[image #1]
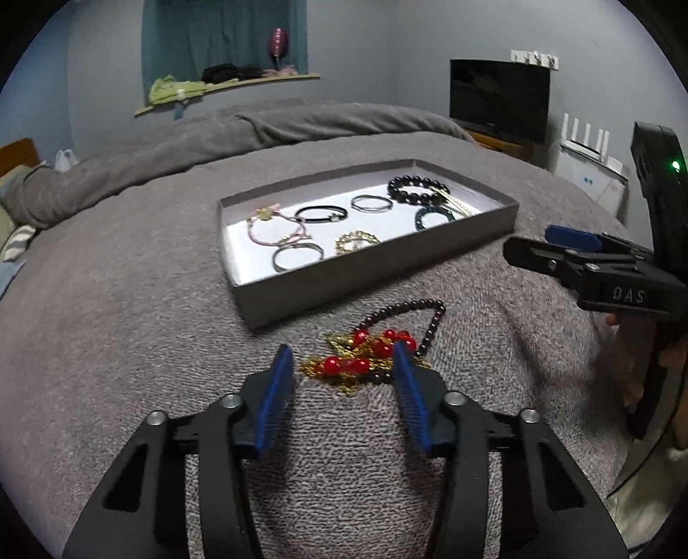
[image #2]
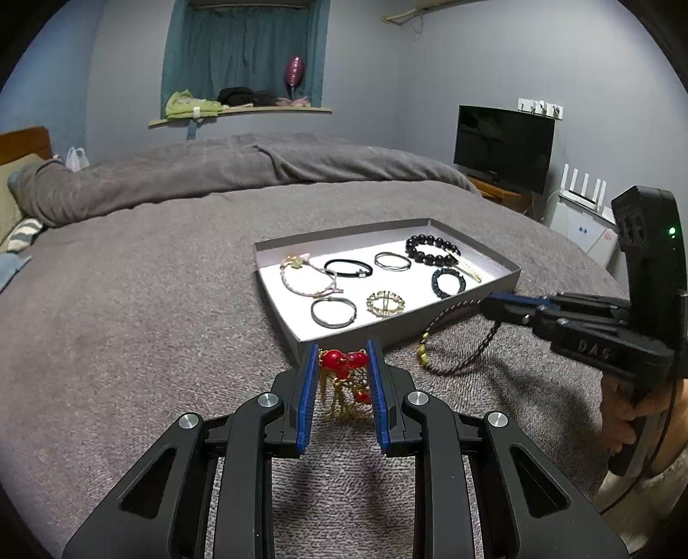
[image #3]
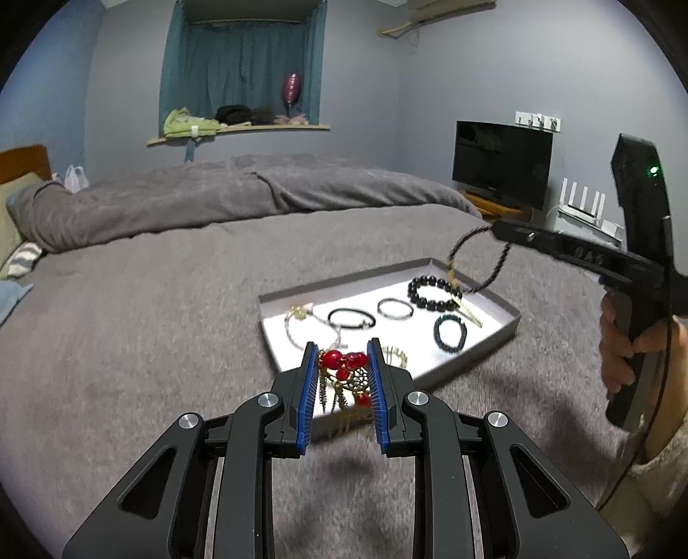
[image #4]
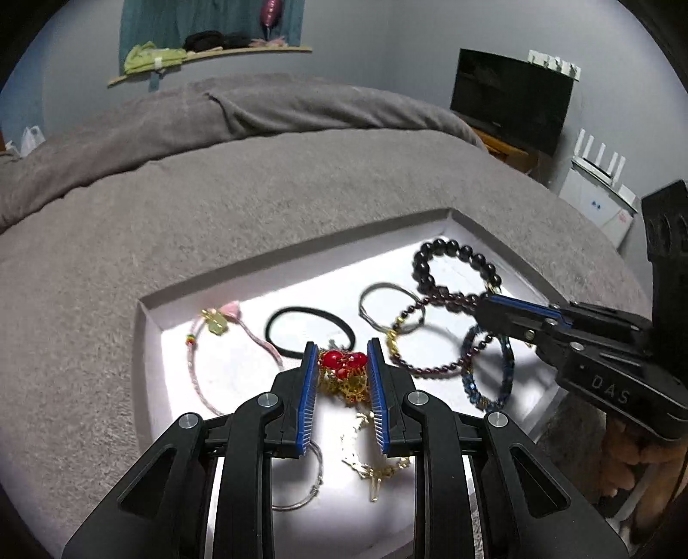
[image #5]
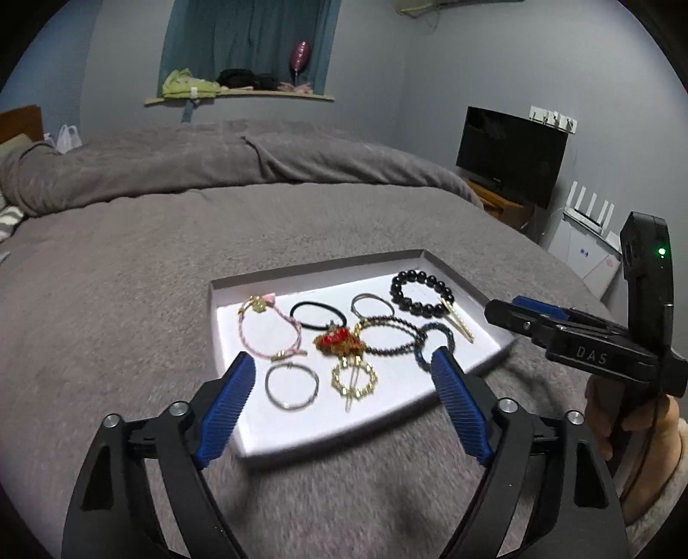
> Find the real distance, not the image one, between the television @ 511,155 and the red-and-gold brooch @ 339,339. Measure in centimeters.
About 152.3 centimetres.
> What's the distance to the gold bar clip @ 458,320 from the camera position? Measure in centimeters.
About 29.0 centimetres.
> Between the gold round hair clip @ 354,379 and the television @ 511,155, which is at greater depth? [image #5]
The television.
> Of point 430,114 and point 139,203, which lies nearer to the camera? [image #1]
Point 139,203.
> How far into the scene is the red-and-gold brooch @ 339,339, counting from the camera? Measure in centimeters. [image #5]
About 23.6 centimetres.
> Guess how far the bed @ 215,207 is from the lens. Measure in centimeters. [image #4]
About 28.7 centimetres.
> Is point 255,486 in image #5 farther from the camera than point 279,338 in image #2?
No.
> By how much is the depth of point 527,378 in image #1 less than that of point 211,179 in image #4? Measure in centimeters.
21.7 centimetres.
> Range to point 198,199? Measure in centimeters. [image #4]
About 30.2 centimetres.
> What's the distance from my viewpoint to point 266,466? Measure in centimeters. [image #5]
About 14.2 centimetres.
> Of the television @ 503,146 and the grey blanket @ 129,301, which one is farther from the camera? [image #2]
The television.
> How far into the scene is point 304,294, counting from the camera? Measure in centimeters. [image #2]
About 28.2 centimetres.
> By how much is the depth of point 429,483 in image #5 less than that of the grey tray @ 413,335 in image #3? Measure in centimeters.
16.6 centimetres.
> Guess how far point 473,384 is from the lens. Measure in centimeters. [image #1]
About 12.7 centimetres.
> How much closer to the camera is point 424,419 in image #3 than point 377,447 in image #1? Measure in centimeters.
3.7 centimetres.
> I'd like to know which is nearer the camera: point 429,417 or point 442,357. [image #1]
Point 429,417.
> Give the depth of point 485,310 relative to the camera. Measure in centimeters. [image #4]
About 14.0 centimetres.
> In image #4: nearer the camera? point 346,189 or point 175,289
Point 175,289.
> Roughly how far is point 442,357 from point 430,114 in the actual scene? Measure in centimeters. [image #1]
About 97.7 centimetres.
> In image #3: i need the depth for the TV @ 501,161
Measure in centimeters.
About 124.8 centimetres.
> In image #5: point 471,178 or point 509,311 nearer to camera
Point 509,311.
